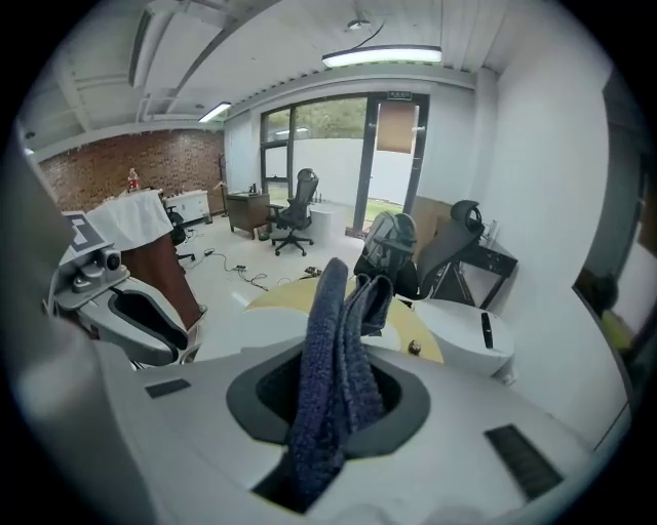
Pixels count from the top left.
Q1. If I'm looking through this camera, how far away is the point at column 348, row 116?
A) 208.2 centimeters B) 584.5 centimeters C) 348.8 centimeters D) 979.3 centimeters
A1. A) 208.2 centimeters

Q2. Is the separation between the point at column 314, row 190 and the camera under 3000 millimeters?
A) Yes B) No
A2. A) Yes

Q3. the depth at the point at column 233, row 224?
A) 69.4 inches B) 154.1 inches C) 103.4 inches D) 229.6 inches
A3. C) 103.4 inches

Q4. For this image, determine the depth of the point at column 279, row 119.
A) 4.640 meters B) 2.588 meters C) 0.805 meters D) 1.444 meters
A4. B) 2.588 meters

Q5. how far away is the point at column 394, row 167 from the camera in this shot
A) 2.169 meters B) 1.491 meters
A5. A) 2.169 meters

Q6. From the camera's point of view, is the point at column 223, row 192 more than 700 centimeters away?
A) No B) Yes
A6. A) No

